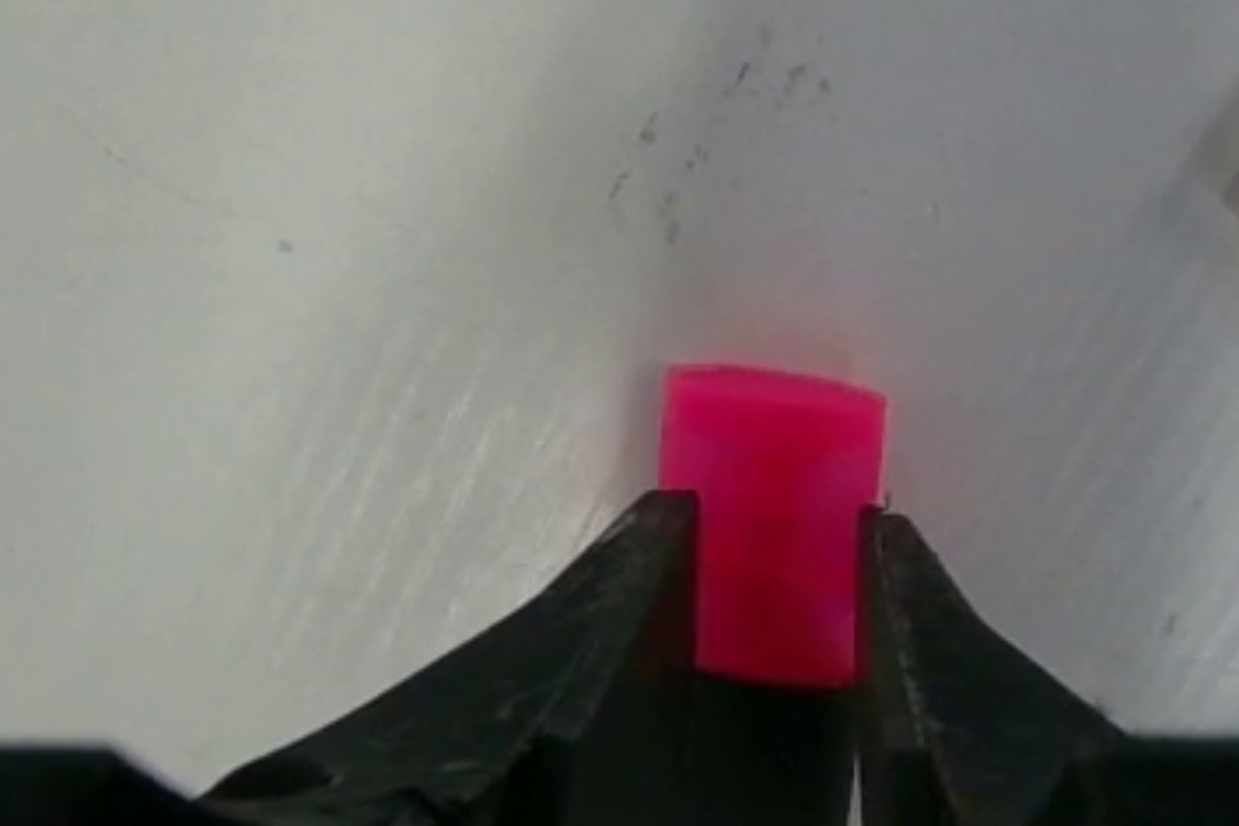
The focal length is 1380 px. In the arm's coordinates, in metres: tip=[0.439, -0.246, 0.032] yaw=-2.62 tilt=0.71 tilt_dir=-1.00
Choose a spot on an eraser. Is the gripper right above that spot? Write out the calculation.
Eraser: pixel (775, 449)
Spot straight below the gripper: (769, 538)
Error right in the image ~ 0.000 m
Error up in the image ~ 0.009 m
Image right, in the arm's axes = (cos(yaw), sin(yaw)) = (cos(-2.62), sin(-2.62)) = (-0.867, -0.498)
Image up, in the arm's axes = (-sin(yaw), cos(yaw)) = (0.498, -0.867)
Move = error right * image right + error up * image up = 0.000 * (-0.867, -0.498) + 0.009 * (0.498, -0.867) = (0.004, -0.008) m
Goal = tip + move = (0.439, -0.246) + (0.004, -0.008) = (0.443, -0.254) m
Length of the move = sqrt(0.004**2 + (-0.008)**2) = 0.009 m
Lined up (within 0.02 m)? 0.009 < 0.02, so yes
